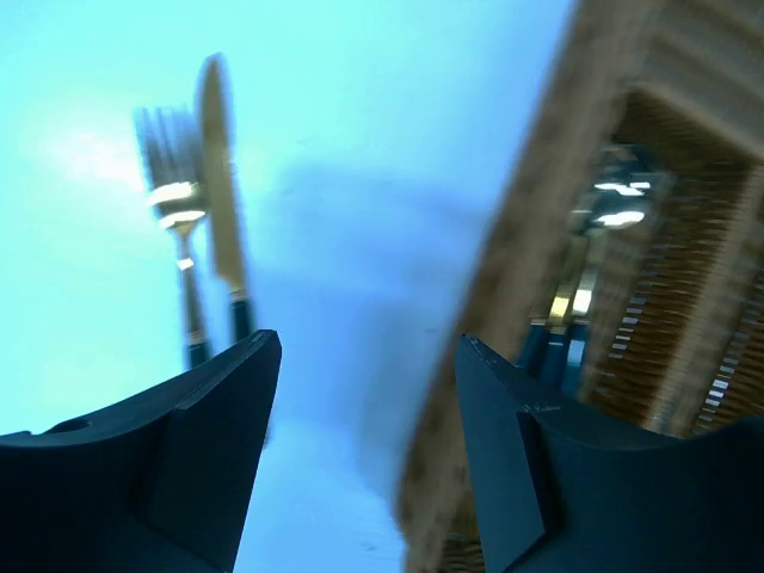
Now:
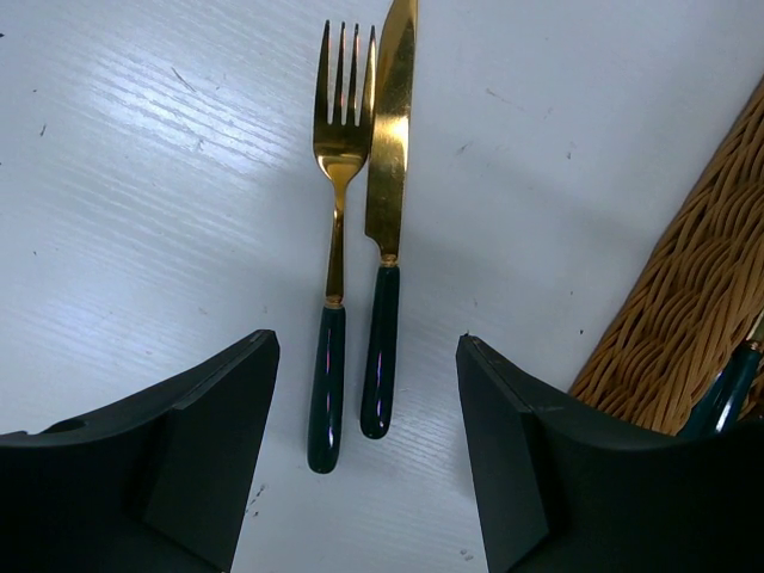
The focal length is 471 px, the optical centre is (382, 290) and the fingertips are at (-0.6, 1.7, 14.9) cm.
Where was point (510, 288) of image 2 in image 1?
[355, 303]
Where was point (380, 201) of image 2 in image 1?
[224, 245]
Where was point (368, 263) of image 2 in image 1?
[220, 300]
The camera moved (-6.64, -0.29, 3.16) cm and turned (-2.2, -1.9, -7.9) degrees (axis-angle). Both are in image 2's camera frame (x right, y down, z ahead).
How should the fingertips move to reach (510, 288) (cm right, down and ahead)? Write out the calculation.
In image 1: (355, 303)
Lens distortion: small
With the camera's turn undone = (355, 303) rotated by (2.2, 1.9, 7.9) degrees = (370, 282)
Shift in x = 370 - 510 = -140 px
Pixels from centre = 370 - 382 = -12 px
Depth = (focal length * move right - pixels from centre * move ahead) / shift = (471 * (-6.64) - (-12) * 3.16) / (-140) = (-3127.44 - (-37.92)) / (-140) = -3089.52 / (-140) = 22.1 cm
Right of the camera = (x - centre x) * depth / focal length = (510 - 382) * 22.1 / 471 = 6.0 cm
Down from the camera = (y - centre y) * depth / focal length = (288 - 290) * 22.1 / 471 = -0.1 cm
Offset = (right, down, depth) - fingertips = (6.0, -0.1, 22.1) - (-0.6, 1.7, 14.9) = (6.6, -1.8, 7.2) cm
If I closed now, would that point be between the fingertips? no
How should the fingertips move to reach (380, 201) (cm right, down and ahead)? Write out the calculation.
In image 1: (224, 245)
Lens distortion: small
With the camera's turn undone = (224, 245) rotated by (2.2, 1.9, 7.9) degrees = (249, 207)
Shift in x = 249 - 380 = -131 px
Pixels from centre = 249 - 382 = -133 px
Depth = (focal length * move right - pixels from centre * move ahead) / shift = (471 * (-6.64) - (-133) * 3.16) / (-131) = (-3127.44 - (-420.28)) / (-131) = -2707.16 / (-131) = 20.7 cm
Right of the camera = (x - centre x) * depth / focal length = (380 - 382) * 20.7 / 471 = -0.1 cm
Down from the camera = (y - centre y) * depth / focal length = (201 - 290) * 20.7 / 471 = -3.9 cm
Offset = (right, down, depth) - fingertips = (-0.1, -3.9, 20.7) - (-0.6, 1.7, 14.9) = (0.5, -5.6, 5.8) cm
If I closed now, would that point be between the fingertips? no
